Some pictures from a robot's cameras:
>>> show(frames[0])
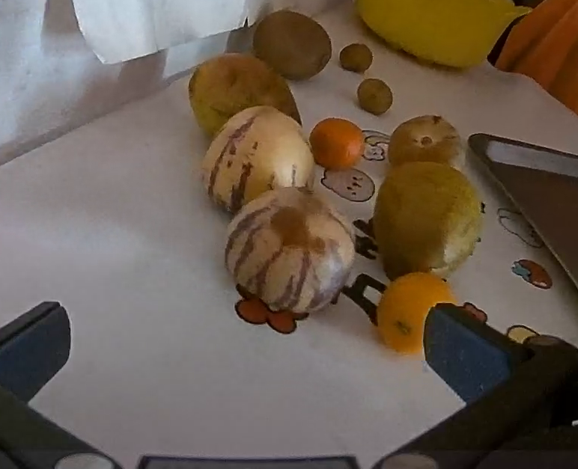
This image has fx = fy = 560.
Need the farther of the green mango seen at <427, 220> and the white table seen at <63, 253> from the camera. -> The green mango.
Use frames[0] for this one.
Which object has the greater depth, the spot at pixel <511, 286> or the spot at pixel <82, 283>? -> The spot at pixel <511, 286>.
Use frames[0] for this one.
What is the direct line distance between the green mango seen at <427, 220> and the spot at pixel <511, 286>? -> Approximately 94 mm.
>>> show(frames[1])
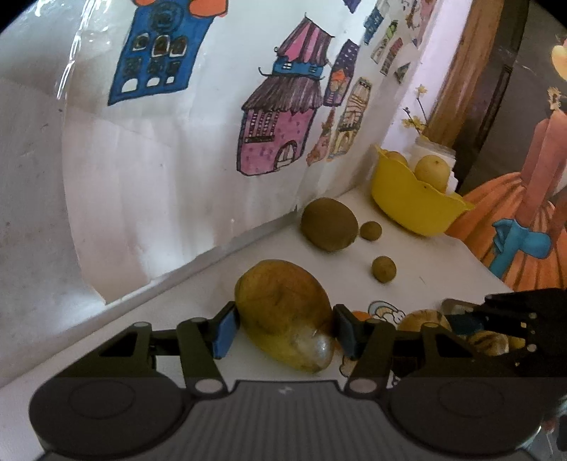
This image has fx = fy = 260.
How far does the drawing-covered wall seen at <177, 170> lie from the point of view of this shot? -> Approximately 111 mm.
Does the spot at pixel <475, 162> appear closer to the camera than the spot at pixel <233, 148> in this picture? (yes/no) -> No.
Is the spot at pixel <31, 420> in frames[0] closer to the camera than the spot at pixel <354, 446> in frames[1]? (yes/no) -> No.
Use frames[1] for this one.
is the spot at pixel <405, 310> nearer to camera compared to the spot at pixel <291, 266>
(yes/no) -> No.
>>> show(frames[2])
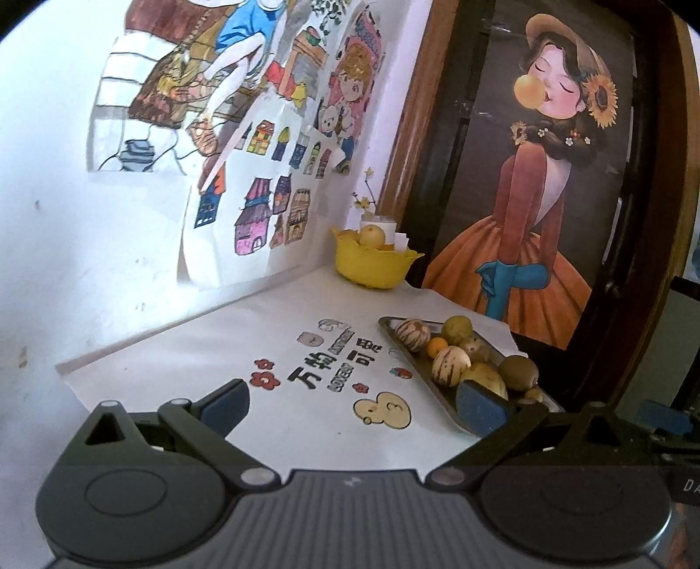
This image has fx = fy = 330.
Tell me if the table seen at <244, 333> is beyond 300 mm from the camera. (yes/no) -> Yes.
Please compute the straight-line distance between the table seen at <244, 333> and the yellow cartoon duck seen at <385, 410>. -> Approximately 195 mm.
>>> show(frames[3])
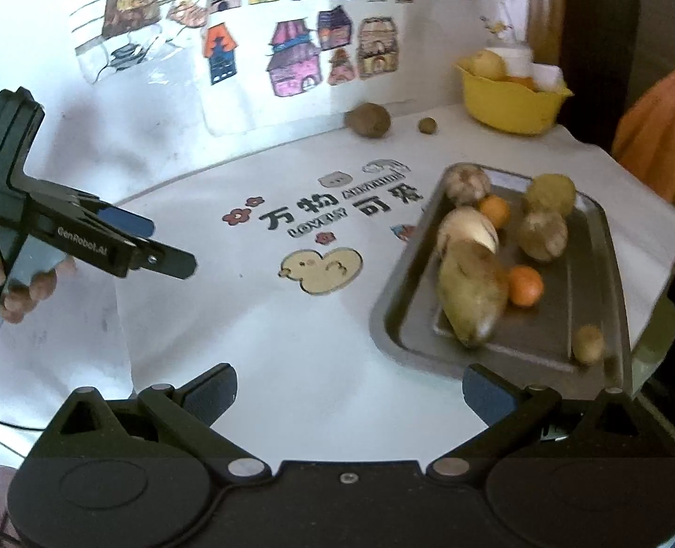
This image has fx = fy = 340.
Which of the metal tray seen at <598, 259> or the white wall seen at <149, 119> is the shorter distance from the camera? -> The metal tray.
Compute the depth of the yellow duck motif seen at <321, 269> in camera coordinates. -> Approximately 302 mm.
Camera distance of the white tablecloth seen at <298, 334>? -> Approximately 255 mm.
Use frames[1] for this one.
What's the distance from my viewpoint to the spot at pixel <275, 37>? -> Approximately 106 mm.
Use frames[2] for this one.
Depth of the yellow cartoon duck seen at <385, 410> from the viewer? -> Approximately 323 mm.
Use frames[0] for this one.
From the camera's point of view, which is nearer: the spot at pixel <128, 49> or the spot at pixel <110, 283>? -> The spot at pixel <110, 283>.
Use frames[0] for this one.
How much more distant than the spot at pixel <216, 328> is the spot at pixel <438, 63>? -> Approximately 376 mm.
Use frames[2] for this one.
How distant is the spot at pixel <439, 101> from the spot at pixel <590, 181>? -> Approximately 579 mm.
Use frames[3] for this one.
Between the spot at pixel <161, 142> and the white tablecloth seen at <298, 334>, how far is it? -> Approximately 327 mm.
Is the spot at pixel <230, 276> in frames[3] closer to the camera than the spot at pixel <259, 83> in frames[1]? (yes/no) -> No.
